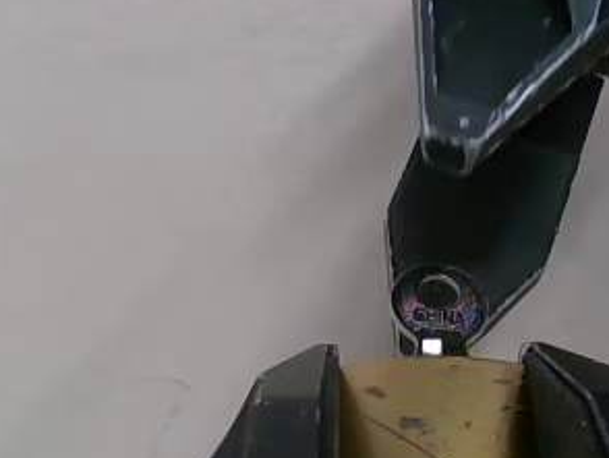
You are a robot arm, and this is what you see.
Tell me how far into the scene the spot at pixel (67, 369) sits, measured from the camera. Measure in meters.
Maybe 0.200 m.
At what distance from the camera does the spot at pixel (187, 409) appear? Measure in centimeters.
That's 19.0 cm.
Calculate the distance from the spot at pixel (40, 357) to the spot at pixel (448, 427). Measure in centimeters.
14.1 cm or so.
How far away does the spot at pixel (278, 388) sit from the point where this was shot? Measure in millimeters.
Its depth is about 87 mm.
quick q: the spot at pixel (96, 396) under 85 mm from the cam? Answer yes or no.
No
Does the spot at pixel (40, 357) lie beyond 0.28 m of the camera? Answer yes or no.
No
